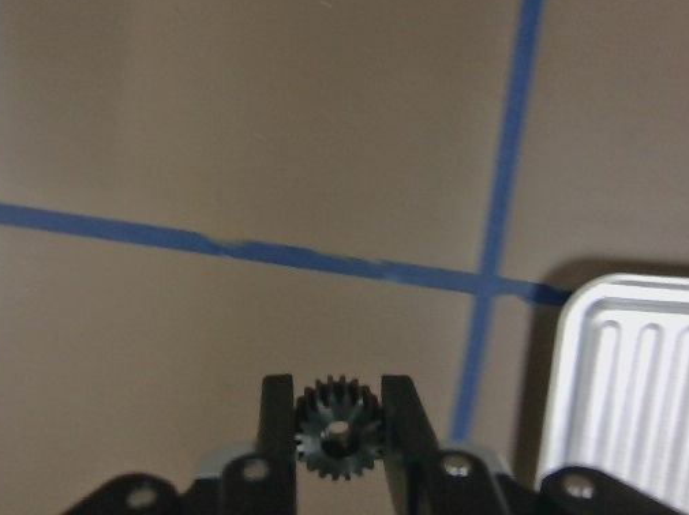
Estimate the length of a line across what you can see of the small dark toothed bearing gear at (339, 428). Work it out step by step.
Physical span: about 2.2 cm
Opposite edges: (339, 379), (339, 477)
Span in pixels = 477 - 379 = 98 px
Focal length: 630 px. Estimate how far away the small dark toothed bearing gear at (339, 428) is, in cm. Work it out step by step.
Depth = focal length * physical span / span in pixels = 630 * 2.2 / 98 = 14.1 cm
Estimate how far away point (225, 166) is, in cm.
29.0
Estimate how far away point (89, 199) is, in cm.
29.1
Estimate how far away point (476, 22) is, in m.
0.280
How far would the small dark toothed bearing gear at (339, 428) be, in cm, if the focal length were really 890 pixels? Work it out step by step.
Depth = focal length * physical span / span in pixels = 890 * 2.2 / 98 = 20.0 cm
